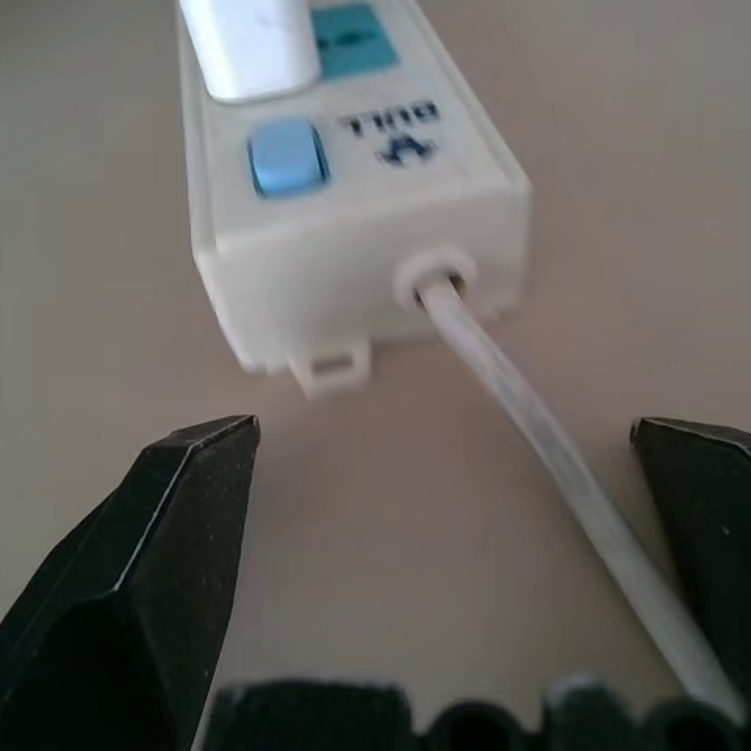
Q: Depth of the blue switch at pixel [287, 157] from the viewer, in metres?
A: Roughly 0.104 metres.
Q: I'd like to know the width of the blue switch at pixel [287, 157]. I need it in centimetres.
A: The blue switch at pixel [287, 157]: about 1.3 centimetres.
